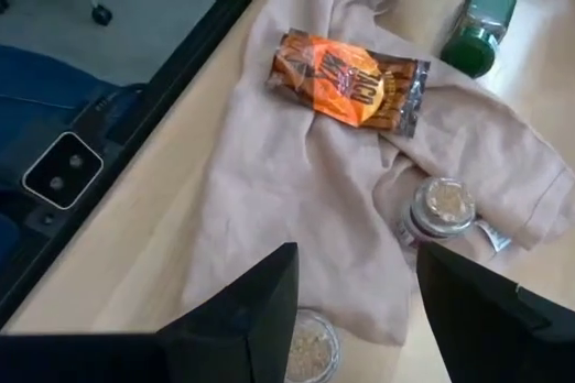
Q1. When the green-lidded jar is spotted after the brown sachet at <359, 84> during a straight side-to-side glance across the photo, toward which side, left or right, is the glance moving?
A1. Right.

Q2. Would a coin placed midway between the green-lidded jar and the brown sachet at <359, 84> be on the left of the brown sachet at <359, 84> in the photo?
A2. No.

